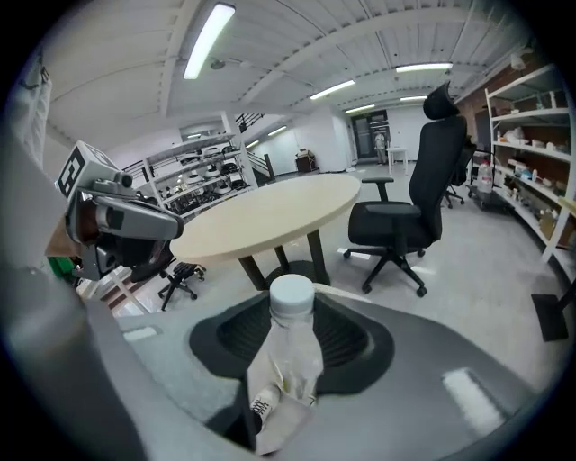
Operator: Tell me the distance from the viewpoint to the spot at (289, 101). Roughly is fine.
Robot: 3.18 m.
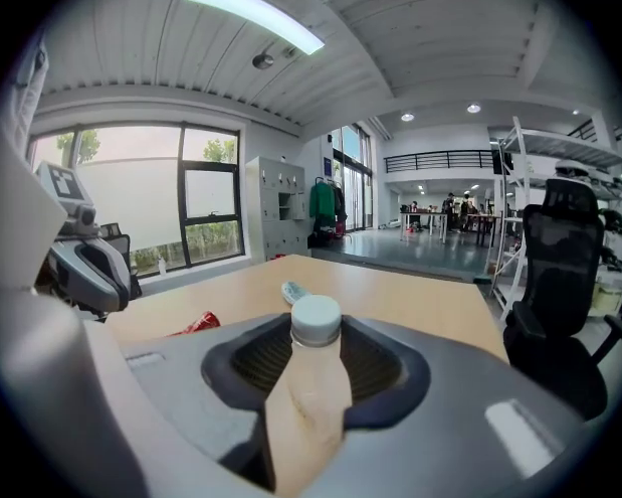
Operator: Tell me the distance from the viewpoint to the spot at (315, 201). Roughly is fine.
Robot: 2.98 m.
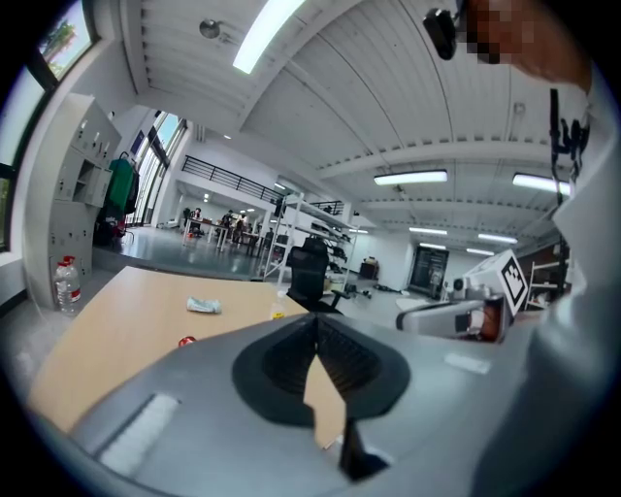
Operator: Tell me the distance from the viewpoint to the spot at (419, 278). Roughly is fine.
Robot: 4.92 m.
